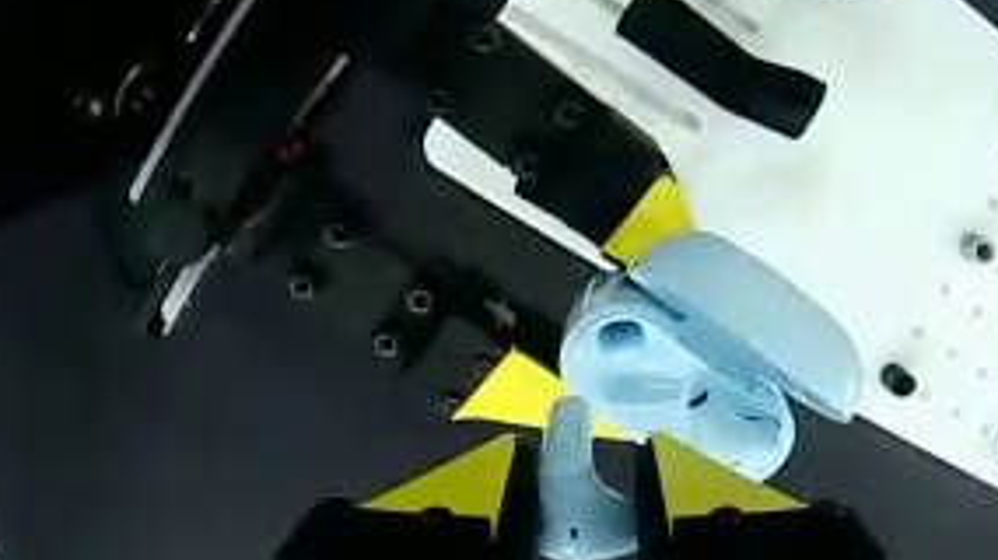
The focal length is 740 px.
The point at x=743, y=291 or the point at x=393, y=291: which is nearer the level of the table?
The point at x=393, y=291.
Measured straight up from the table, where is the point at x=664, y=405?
5.1 in.
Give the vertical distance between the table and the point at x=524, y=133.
4.9 in.
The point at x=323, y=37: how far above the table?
5.3 in.
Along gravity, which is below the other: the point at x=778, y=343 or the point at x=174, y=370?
The point at x=174, y=370.
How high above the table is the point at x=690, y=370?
5.2 in.
